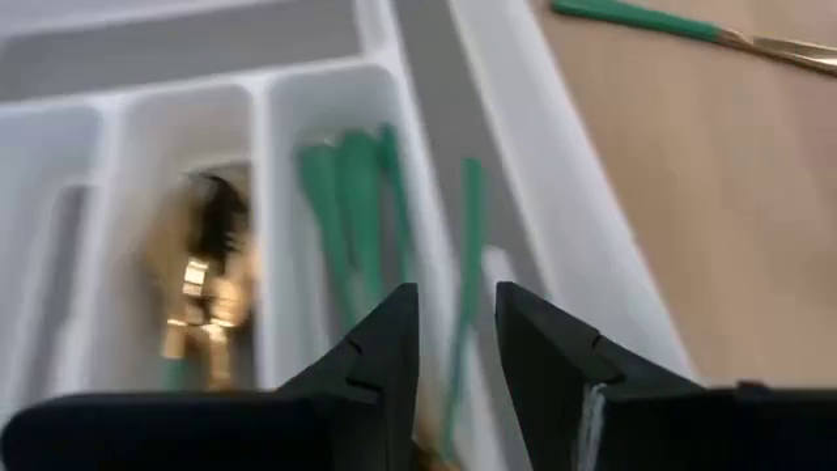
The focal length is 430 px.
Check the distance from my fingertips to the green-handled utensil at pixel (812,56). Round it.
29 centimeters
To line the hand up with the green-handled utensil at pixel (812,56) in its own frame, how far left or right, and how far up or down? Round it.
22 centimeters right; 7 centimeters up
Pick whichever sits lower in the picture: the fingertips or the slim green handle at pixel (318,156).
the fingertips
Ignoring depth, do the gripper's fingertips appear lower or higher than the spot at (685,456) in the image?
higher
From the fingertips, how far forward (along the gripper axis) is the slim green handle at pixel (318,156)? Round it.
10 centimeters
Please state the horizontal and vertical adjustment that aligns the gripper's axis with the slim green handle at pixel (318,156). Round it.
5 centimeters left; 2 centimeters up
